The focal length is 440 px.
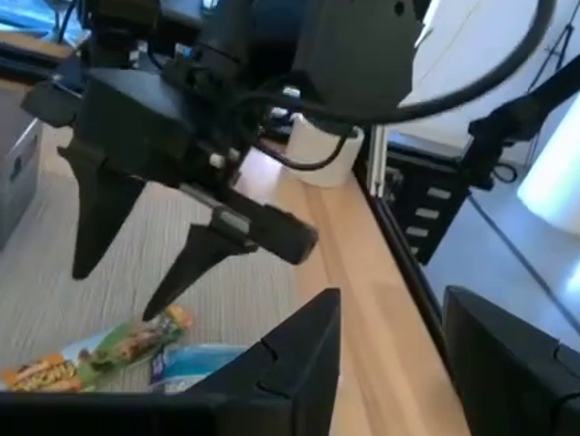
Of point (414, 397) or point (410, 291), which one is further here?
point (410, 291)

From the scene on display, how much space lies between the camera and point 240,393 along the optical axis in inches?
2.29

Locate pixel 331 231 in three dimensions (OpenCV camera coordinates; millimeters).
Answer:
(50, 16, 511)

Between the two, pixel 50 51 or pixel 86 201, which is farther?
pixel 50 51

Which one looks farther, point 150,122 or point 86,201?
point 86,201

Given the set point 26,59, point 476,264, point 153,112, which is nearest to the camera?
point 153,112

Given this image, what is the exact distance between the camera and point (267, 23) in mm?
221

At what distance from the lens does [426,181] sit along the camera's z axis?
0.77 metres

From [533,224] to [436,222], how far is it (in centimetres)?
248.6

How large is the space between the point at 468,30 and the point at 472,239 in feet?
4.57

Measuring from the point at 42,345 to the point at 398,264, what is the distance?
0.35 metres

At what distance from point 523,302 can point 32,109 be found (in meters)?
2.17

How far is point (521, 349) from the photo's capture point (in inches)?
2.61

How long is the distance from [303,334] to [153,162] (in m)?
0.15

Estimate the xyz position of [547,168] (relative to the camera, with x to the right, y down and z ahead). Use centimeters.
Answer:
(184.2, -35.7, 292.3)

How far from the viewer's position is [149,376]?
289mm

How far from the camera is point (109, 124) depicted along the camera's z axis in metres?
0.20

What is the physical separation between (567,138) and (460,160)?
2575 millimetres

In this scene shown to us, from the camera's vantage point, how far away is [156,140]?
0.20 metres

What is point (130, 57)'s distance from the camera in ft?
1.98

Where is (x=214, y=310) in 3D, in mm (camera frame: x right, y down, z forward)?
(-59, 74, 354)

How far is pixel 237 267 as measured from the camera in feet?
1.33

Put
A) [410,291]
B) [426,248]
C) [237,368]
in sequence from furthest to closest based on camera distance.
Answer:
1. [426,248]
2. [410,291]
3. [237,368]
